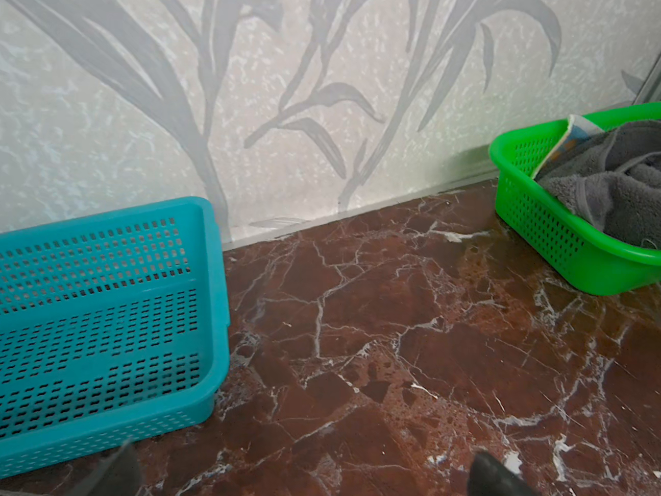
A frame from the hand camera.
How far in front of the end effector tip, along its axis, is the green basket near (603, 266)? 28.2 cm
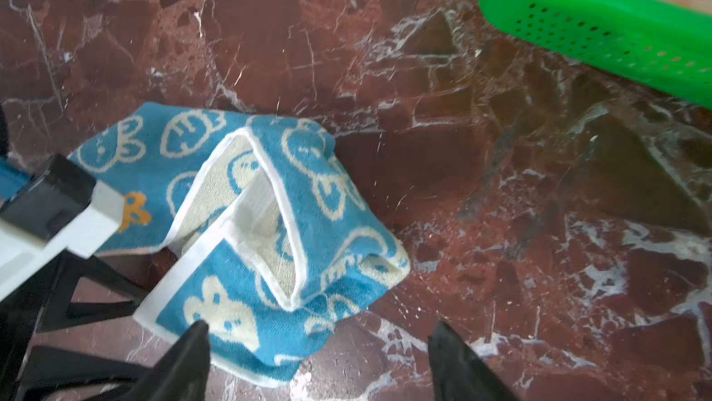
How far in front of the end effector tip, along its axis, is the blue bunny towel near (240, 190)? 14.5 cm
